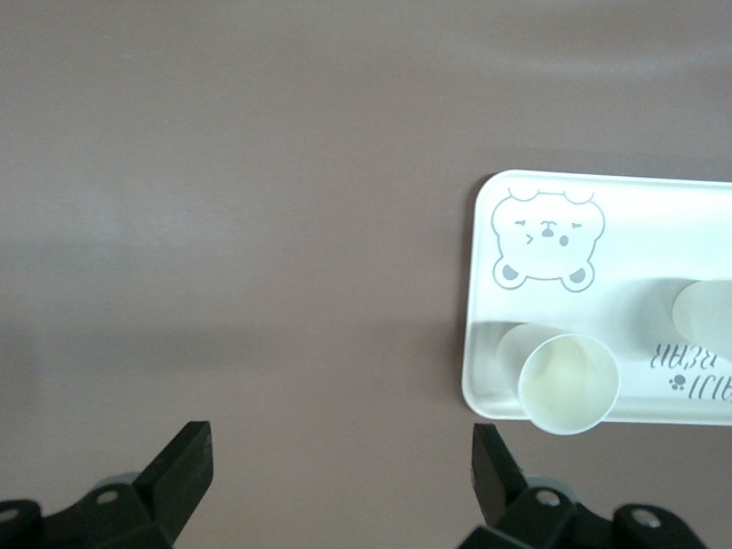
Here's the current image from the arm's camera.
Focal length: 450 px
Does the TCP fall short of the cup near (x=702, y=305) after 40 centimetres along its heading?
no
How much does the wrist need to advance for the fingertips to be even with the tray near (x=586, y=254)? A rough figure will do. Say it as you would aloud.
twenty-four centimetres
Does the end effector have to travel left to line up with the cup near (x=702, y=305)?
no
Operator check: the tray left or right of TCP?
right
